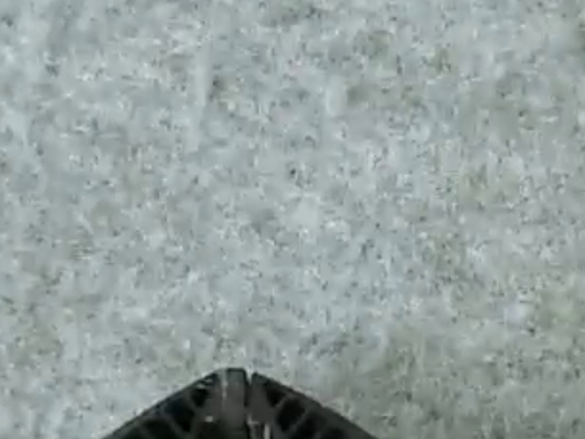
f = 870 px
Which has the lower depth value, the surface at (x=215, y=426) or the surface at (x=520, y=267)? The surface at (x=215, y=426)
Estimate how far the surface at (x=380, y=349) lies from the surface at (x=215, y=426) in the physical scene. About 4.5 centimetres
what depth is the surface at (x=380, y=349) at About 15.2 centimetres
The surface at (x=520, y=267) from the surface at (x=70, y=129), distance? About 8.8 centimetres
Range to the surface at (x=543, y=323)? About 15.4 centimetres
